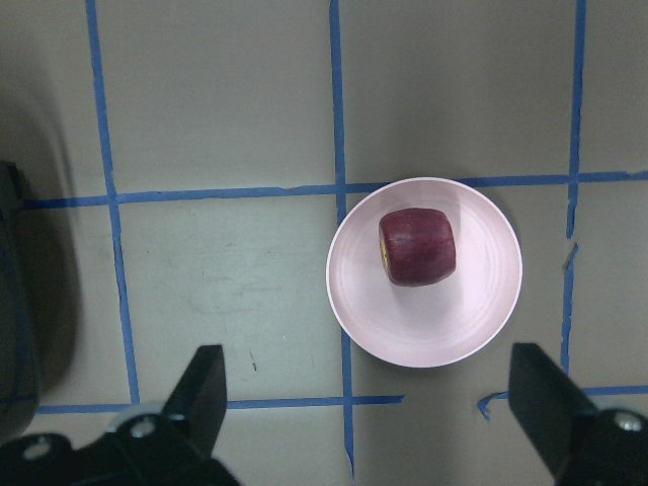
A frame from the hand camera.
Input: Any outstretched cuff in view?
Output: no
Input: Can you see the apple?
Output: yes
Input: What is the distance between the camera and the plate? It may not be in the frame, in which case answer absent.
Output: 20 in
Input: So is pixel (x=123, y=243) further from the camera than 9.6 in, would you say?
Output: yes
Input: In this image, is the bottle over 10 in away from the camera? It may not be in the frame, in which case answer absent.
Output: absent
